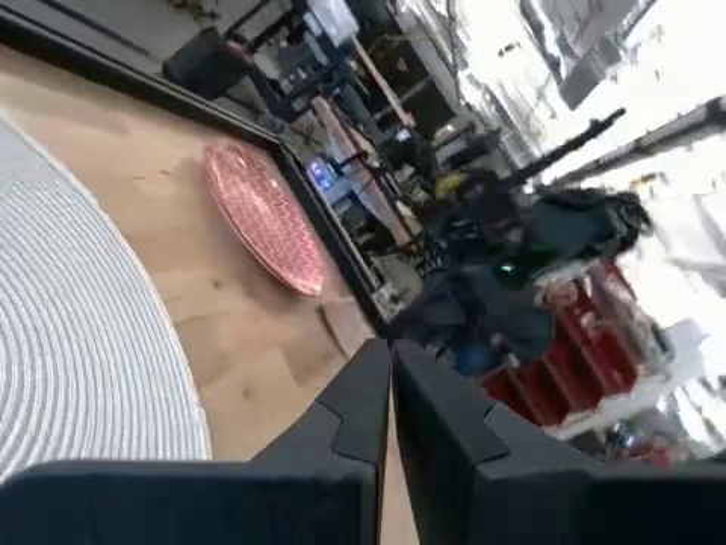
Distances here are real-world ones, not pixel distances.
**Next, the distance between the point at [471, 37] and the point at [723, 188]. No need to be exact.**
About 2.4m apart.

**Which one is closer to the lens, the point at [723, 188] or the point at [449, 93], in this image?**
Looks like the point at [723, 188].

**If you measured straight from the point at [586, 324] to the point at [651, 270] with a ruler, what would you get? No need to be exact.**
Somewhere around 1.7m.

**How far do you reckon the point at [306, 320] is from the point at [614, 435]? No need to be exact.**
They're about 3.6m apart.

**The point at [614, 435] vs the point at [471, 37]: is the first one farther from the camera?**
no

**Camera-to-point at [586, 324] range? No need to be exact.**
About 2.8m.

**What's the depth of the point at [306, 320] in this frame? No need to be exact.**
It's roughly 0.5m from the lens.

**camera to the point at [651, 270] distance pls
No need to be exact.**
4.1m, roughly.

